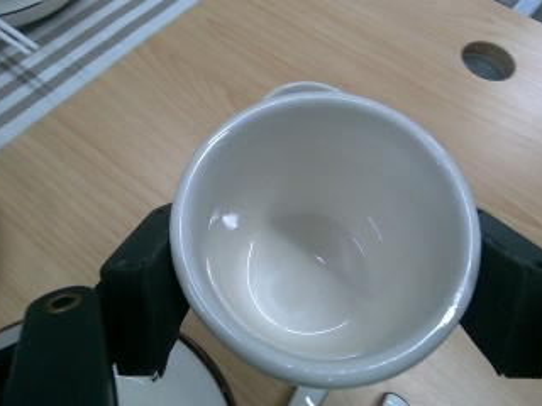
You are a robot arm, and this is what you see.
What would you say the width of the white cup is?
~5.5 cm

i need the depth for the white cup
~9.6 cm

